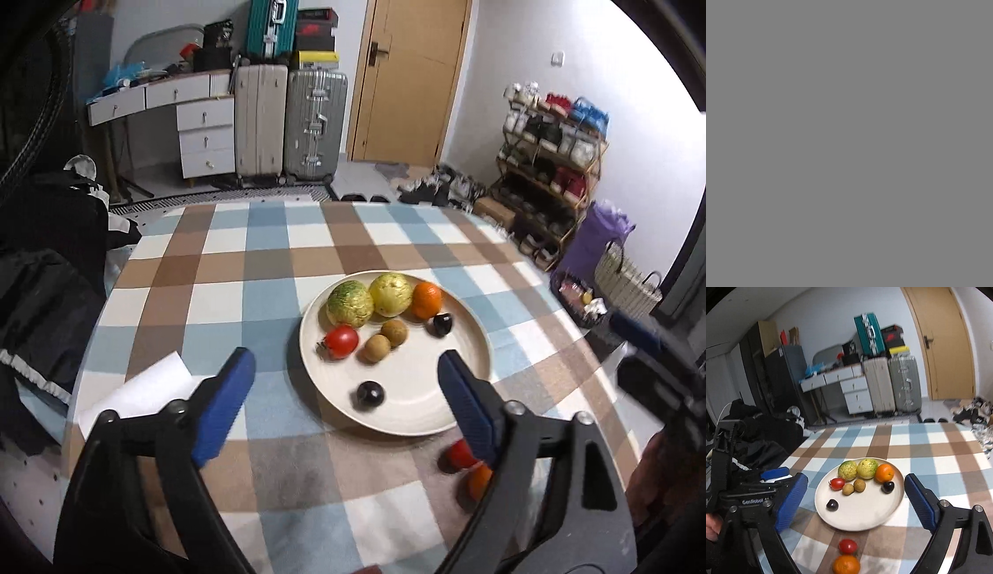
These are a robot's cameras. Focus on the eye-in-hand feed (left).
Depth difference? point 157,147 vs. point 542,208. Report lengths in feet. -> approx. 0.8 ft
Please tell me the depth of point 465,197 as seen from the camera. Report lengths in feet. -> approx. 5.8 ft
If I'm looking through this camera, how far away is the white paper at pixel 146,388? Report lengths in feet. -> approx. 0.5 ft
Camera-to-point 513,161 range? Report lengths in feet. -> approx. 4.3 ft
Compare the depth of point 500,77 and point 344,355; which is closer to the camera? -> point 344,355
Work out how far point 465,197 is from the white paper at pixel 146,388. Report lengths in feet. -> approx. 6.6 ft
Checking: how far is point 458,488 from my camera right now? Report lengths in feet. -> approx. 0.5 ft
